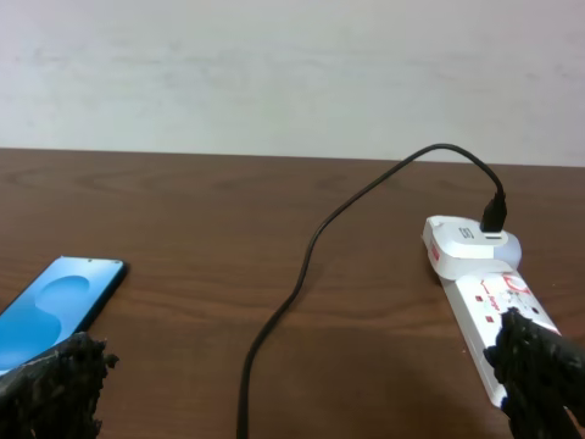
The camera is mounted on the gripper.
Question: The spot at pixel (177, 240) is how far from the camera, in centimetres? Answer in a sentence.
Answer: The camera sees the spot at pixel (177, 240) at a depth of 41.9 centimetres.

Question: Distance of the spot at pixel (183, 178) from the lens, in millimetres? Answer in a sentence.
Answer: From where the picture was taken, the spot at pixel (183, 178) is about 546 millimetres away.

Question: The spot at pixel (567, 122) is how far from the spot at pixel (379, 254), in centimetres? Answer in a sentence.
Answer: The segment joining the spot at pixel (379, 254) and the spot at pixel (567, 122) has a length of 37.4 centimetres.

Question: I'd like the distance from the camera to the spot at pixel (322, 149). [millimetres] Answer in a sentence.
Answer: In this image, the depth of the spot at pixel (322, 149) is roughly 599 millimetres.

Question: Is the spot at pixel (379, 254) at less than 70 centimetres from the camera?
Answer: Yes

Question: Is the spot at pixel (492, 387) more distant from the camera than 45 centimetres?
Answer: No

